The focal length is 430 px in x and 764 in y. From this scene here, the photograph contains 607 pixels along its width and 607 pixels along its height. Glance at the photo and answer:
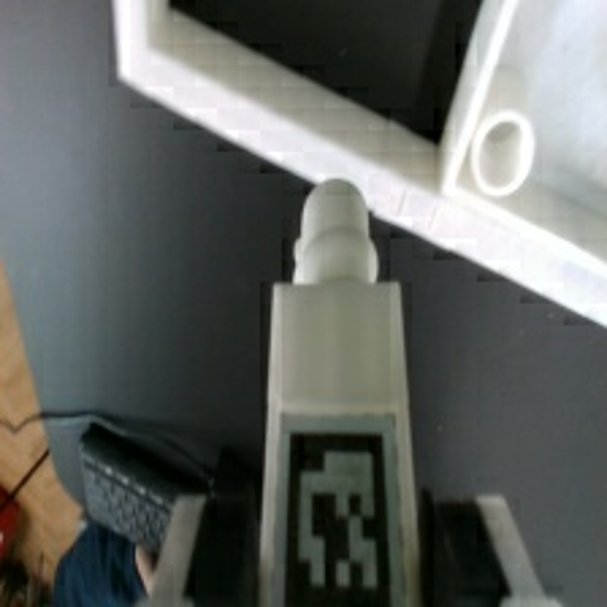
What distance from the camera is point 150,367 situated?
46.4cm

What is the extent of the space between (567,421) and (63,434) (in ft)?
1.914

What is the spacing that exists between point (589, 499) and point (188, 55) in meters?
0.410

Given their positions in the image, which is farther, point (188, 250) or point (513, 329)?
point (188, 250)

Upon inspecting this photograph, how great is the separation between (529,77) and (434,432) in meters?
0.212

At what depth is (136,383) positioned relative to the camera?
48.2 cm

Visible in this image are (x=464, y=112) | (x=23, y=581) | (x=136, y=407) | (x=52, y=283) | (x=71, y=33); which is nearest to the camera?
(x=464, y=112)

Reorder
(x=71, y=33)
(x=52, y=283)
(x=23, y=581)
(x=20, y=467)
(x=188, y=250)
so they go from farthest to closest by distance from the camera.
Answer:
(x=23, y=581) > (x=20, y=467) > (x=52, y=283) > (x=188, y=250) > (x=71, y=33)

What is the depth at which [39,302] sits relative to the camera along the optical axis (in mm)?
455

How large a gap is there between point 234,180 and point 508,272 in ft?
0.652

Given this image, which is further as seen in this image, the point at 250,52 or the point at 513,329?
the point at 513,329

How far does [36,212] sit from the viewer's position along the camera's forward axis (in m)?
0.397

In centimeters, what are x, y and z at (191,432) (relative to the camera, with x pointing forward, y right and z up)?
(50.1, -13.7, -8.8)

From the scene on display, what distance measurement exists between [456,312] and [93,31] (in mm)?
294

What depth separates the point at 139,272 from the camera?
0.402 m

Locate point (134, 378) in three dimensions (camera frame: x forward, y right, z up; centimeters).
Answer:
(47.8, -19.4, -5.0)

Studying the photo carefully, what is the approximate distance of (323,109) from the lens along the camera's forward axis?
274 mm

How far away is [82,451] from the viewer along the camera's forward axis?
0.537m

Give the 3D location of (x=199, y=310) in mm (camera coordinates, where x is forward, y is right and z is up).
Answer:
(406, -103, -6)

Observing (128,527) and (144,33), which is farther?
(128,527)

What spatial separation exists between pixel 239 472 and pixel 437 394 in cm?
23.4

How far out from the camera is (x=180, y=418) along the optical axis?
0.494 metres

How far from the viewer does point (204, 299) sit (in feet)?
1.308
